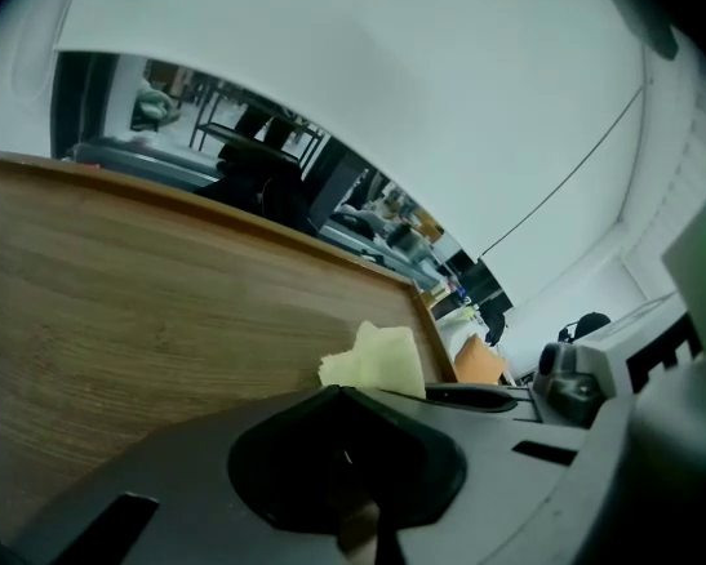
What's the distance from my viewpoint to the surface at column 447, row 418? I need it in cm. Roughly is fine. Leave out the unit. 6
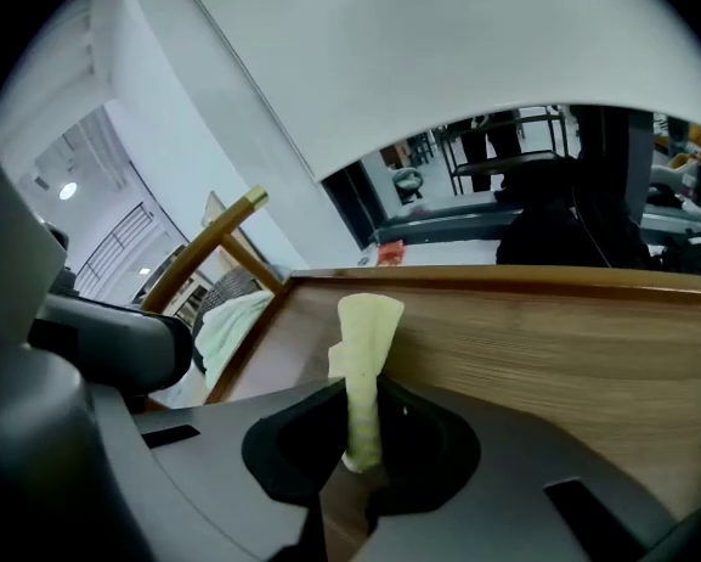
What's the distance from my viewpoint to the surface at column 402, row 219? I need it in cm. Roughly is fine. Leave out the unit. 80
